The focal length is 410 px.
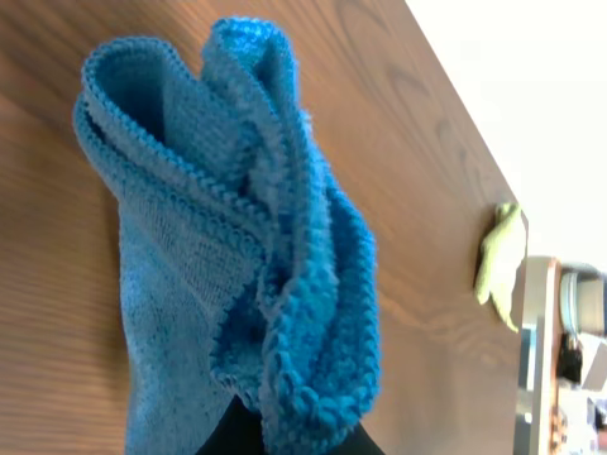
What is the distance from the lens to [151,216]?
12.3 centimetres

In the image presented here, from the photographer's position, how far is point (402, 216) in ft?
1.51

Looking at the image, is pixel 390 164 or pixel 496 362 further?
pixel 496 362

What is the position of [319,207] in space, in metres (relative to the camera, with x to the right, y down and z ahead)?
(0.003, -0.004, 0.090)

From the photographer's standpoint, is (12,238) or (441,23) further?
(441,23)

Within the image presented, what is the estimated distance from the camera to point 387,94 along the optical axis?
44.0 centimetres

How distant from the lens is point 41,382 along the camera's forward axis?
0.584 ft

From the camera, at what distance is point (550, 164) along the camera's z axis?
794 millimetres

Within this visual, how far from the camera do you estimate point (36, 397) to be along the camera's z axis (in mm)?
177

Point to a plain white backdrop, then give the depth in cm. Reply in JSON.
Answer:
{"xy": [594, 114], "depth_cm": 65.6}

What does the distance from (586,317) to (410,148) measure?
1.08m

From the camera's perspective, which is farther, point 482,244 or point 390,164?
point 482,244

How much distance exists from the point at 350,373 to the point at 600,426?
188.4cm

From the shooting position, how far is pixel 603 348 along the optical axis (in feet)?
3.92

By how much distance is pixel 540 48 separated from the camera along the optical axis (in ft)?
1.82

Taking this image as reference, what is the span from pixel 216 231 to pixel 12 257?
0.396 feet

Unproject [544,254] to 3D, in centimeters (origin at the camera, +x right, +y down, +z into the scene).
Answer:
(68.5, 7.7, 120.3)

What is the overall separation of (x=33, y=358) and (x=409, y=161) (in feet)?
1.34
